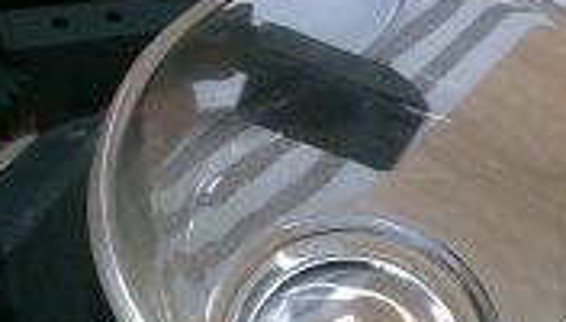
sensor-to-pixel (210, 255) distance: 12.5 centimetres
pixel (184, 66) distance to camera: 9.4 centimetres
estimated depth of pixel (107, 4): 13.7 centimetres
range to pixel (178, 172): 10.3 centimetres
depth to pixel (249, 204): 12.7 centimetres
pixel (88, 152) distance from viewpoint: 8.4 centimetres
